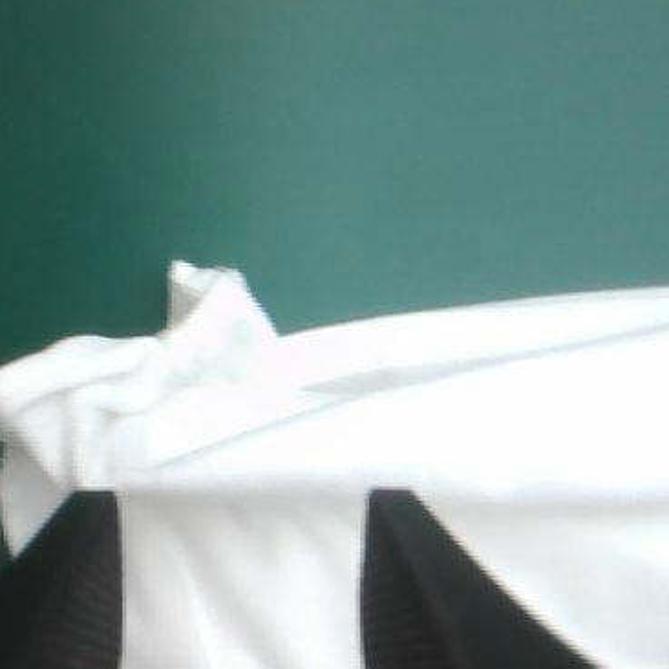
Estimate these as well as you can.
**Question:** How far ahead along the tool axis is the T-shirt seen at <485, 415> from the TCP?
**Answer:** Roughly 0.157 m ahead of the tips.

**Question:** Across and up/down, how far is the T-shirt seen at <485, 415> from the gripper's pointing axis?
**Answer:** It's 0.078 m right and 0.060 m down in the gripper's frame.

